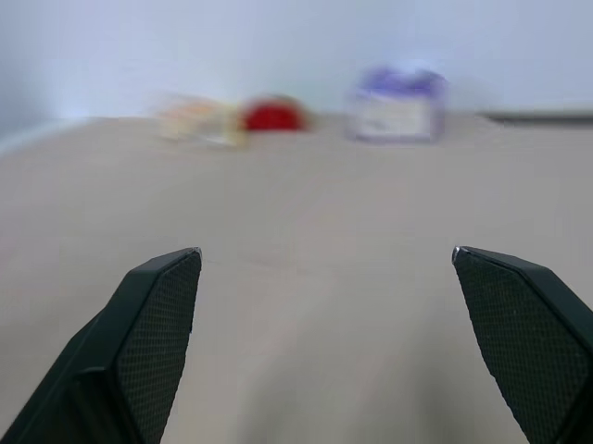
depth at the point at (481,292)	8.8 centimeters.
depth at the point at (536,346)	6.9 centimeters.
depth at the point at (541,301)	6.8 centimeters.
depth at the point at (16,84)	85.2 centimeters.
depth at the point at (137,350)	6.3 centimeters.
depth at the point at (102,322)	6.3 centimeters.
